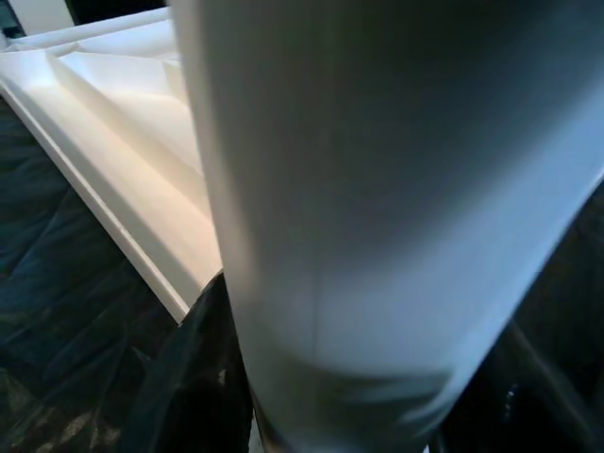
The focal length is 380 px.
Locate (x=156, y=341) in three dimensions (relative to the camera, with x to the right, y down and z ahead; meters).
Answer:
(-0.052, 0.042, 0.137)

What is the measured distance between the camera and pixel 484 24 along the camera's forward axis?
0.151 feet

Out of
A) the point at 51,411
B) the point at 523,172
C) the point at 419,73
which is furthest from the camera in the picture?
the point at 51,411

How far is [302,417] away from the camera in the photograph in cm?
6.1

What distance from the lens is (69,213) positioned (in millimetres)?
186

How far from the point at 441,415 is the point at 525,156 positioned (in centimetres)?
4.5

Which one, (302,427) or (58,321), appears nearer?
(302,427)

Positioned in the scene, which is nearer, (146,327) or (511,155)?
(511,155)

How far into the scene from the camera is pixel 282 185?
0.054 m

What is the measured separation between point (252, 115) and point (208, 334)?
3.6 cm

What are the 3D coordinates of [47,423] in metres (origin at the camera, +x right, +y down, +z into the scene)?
(-0.077, 0.061, 0.116)

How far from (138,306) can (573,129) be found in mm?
146

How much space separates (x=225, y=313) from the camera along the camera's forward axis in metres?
0.067

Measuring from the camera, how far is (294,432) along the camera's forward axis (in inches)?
2.50

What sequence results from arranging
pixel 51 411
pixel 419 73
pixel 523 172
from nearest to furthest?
pixel 419 73 → pixel 523 172 → pixel 51 411

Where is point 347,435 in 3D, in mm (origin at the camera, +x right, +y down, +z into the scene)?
(7, 34, 61)

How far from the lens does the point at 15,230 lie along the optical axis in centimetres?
17.7

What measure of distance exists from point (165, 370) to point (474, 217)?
2.15 inches

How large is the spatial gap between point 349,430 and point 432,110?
49 millimetres

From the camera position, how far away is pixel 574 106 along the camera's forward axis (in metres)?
0.060

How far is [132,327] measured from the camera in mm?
141

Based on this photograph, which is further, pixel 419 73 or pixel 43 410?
pixel 43 410

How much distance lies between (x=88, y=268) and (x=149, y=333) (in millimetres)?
47
